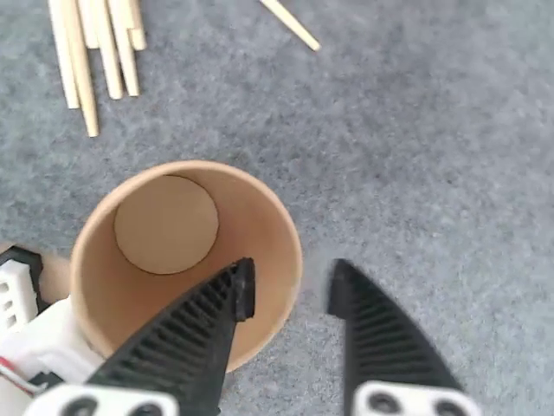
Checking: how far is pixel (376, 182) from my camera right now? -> ~247mm
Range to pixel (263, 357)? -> ~253mm
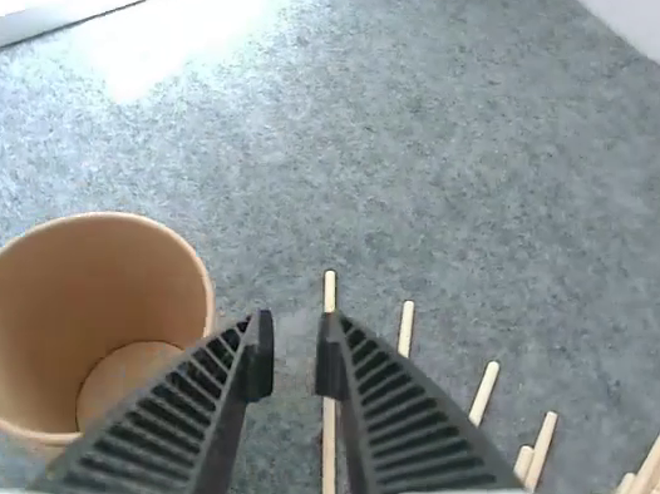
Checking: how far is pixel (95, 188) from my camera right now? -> ~320mm
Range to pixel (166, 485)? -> ~81mm
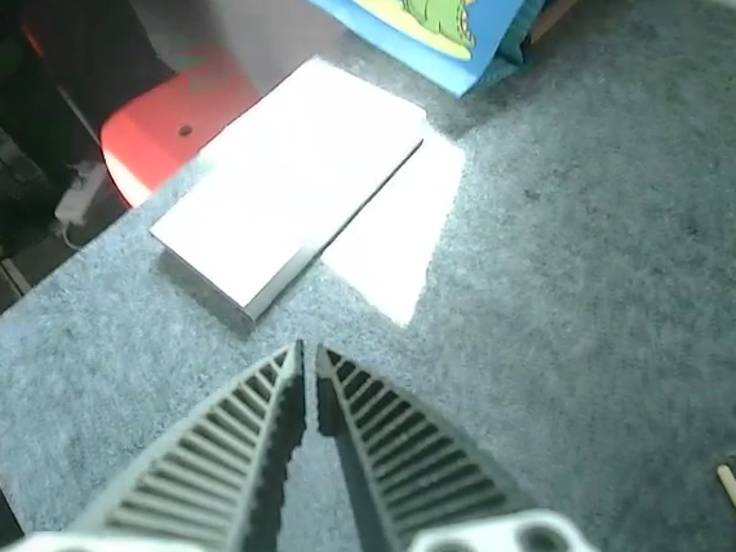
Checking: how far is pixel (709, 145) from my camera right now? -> ~385mm
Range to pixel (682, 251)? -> ~353mm
